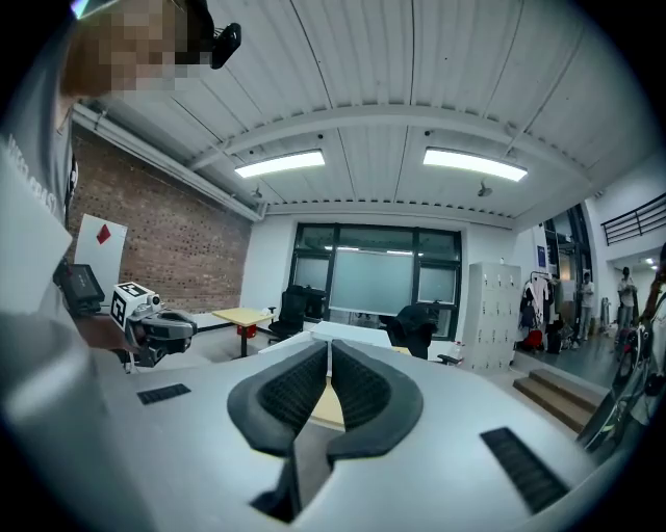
The camera is separated from point (461, 255) by 2.64 m.
The photo places point (297, 140) at a depth of 1.63 m.
From the viewpoint of this photo, point (300, 263) is 3.57 m away.
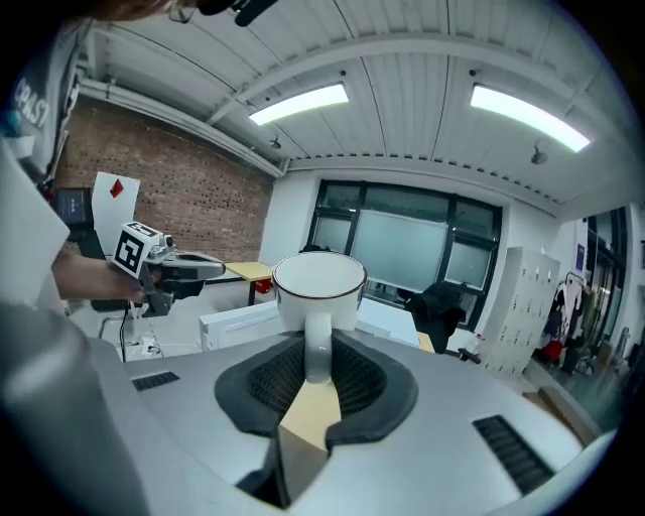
The camera is separated from point (367, 121) by 1.57 m.
The photo places point (343, 154) at a depth of 2.55 m.
From the viewpoint of this photo, point (321, 133) is 2.04 m away.
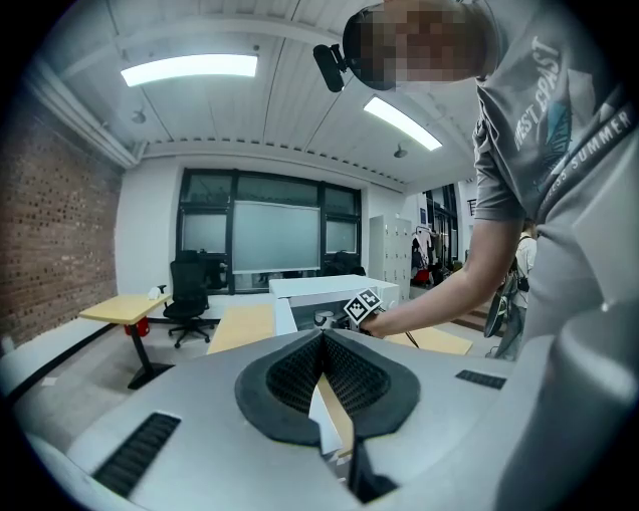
The camera is separated from point (186, 246) by 2.11 m.
The photo places point (308, 191) at a depth of 3.00 m.
From the viewpoint of this photo, point (232, 274) is 2.45 m away.
